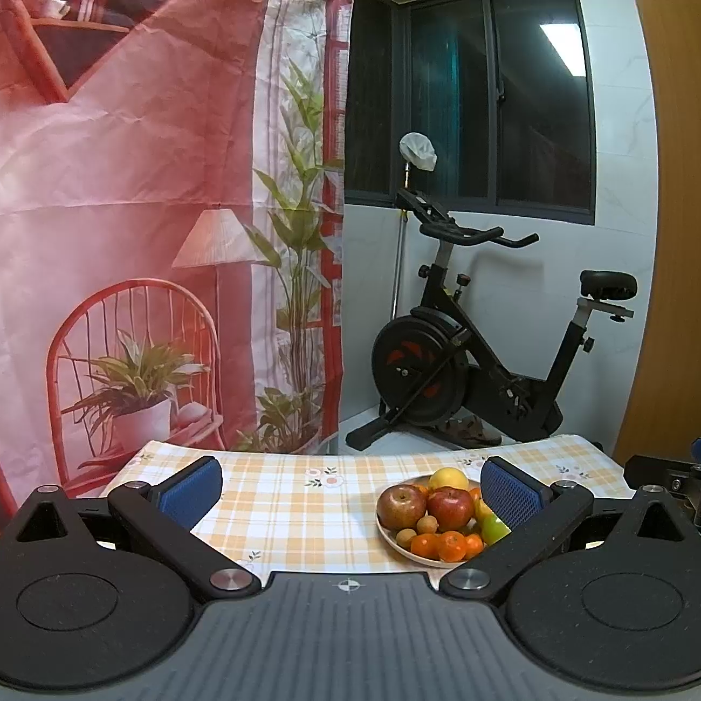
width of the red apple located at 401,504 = 6.5 cm
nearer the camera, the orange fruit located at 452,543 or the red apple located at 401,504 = the orange fruit
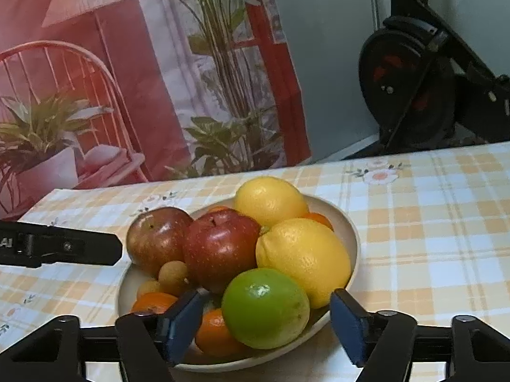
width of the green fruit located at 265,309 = 4.7 cm
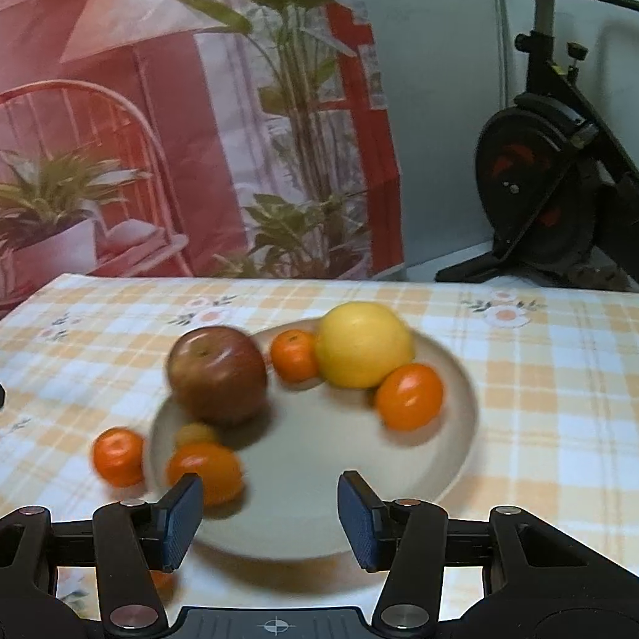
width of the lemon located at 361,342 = 6.1 cm
